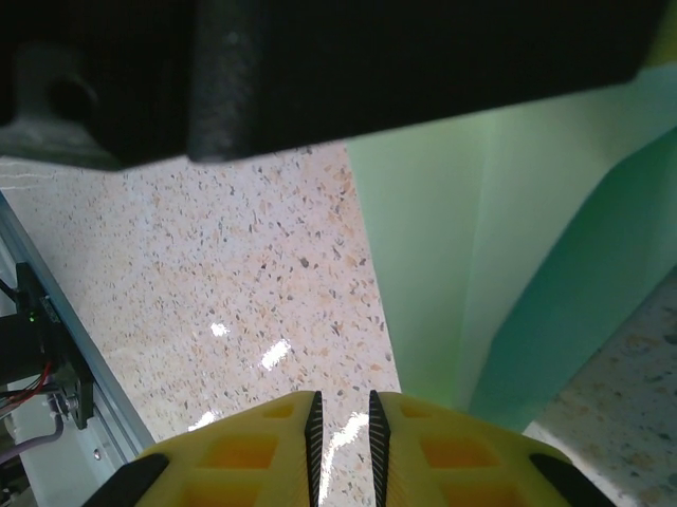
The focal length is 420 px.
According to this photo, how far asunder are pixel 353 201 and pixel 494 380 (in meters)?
0.06

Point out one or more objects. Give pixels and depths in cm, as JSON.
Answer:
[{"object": "paper", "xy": [444, 242], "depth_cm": 10.2}]

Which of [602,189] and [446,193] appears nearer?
[602,189]

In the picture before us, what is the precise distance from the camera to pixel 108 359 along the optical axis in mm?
310

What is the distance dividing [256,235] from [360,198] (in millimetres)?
53

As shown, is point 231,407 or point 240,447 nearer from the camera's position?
point 240,447

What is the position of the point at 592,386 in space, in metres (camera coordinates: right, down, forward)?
(0.052, 0.027, 0.085)

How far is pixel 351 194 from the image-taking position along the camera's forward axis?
12.0 centimetres

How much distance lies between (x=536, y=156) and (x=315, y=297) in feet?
0.26

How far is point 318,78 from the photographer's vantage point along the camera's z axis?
0.03 metres

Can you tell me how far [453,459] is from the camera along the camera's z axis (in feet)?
0.23

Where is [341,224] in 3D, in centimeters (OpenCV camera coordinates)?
(0.0, -1.0, 12.5)

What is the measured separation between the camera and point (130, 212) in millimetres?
233

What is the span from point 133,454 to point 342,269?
278 millimetres

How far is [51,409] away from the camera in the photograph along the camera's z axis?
0.45m

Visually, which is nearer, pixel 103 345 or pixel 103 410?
pixel 103 345

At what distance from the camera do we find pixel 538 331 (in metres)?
0.09

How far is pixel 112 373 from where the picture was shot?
308mm
